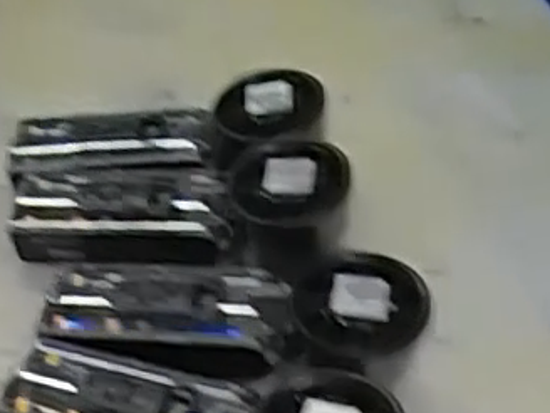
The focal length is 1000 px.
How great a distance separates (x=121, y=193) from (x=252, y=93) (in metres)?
0.083

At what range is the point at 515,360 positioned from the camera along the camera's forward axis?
0.469 metres

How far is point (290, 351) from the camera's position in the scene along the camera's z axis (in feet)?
1.338

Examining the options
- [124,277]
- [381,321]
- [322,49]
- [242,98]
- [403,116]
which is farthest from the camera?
[322,49]

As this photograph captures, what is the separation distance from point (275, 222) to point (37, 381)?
129 millimetres

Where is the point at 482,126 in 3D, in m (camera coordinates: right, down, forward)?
(0.124, -0.047, 0.617)

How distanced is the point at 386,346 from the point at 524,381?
0.100 meters

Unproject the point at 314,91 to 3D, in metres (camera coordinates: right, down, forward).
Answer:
(0.020, -0.058, 0.517)

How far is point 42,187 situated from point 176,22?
0.708 ft

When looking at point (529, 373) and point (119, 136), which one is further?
point (119, 136)

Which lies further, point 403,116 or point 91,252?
point 403,116

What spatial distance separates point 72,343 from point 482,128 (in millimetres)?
303

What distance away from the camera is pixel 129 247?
46.7 centimetres

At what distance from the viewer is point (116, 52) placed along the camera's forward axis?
2.060 feet

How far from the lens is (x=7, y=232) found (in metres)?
0.492

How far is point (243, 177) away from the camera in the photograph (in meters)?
0.482

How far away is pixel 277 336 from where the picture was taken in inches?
16.32

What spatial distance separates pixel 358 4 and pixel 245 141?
24.8cm

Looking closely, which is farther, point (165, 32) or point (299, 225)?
point (165, 32)

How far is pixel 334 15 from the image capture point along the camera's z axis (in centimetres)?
69.9

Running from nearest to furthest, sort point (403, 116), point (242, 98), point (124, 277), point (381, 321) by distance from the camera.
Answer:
point (381, 321), point (124, 277), point (242, 98), point (403, 116)

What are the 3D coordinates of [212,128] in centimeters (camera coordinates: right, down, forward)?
(-3.2, -4.0, 51.2)

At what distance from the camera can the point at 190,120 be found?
1.742 ft
